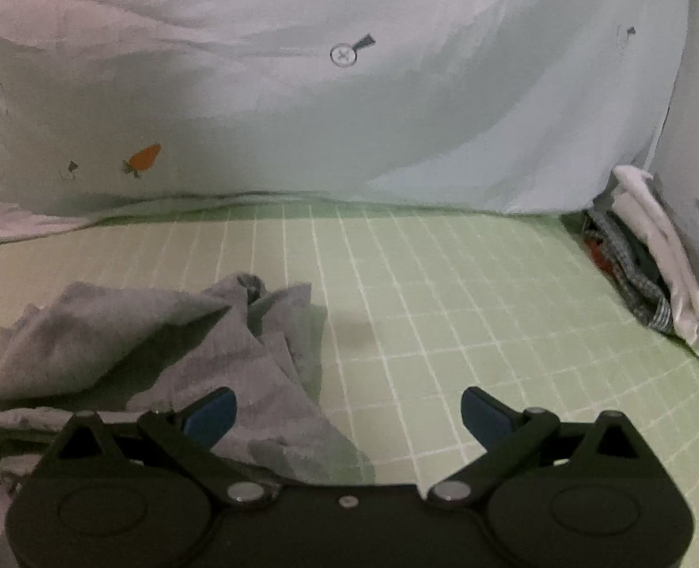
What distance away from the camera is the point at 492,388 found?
0.894 feet

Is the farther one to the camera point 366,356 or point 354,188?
point 354,188

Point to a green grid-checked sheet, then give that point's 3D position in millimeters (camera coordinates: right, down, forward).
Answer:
[439, 306], at (91, 22, 351)

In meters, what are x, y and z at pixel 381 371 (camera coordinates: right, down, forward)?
(0.026, 0.071, 0.280)

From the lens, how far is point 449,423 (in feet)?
0.802

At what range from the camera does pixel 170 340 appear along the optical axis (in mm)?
223

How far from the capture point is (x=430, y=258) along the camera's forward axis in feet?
1.358

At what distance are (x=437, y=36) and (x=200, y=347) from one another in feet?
1.254

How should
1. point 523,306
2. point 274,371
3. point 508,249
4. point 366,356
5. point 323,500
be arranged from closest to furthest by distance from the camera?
1. point 323,500
2. point 274,371
3. point 366,356
4. point 523,306
5. point 508,249

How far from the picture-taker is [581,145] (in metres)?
0.433

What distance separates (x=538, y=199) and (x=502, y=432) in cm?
51.1

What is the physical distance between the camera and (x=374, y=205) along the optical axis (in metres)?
0.498

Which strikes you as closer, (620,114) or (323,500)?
(323,500)

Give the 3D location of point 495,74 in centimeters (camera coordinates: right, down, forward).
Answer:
(18.0, -26.3, 35.3)

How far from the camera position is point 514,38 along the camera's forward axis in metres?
0.319

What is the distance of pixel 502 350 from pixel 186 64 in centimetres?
43.0

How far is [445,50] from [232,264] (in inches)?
13.45

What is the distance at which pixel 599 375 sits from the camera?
287 mm
